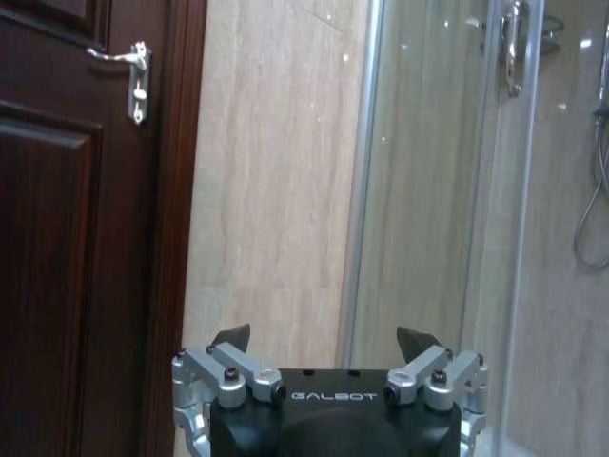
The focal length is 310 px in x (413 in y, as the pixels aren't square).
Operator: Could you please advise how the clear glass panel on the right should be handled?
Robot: Please move it slowly and gently, avoiding any knocks, because glass can crack or shatter.
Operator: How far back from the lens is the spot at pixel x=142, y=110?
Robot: 75.2 centimeters.
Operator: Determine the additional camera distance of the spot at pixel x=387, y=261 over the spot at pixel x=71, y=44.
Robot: 21.6 centimeters.
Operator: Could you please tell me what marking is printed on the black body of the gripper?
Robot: It has the word "GALBOT" printed in light-coloured capital letters.
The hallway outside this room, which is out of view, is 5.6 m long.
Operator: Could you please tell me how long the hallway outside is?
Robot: It is 5.6 m long.
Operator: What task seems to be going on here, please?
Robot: The gripper is empty and facing a wall in what looks like a bathroom, so the exact task isn't clear, though it may be about to approach something nearby.
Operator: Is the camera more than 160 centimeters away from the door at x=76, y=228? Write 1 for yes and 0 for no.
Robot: 0
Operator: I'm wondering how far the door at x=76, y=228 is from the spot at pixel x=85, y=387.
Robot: 29.0 centimeters.
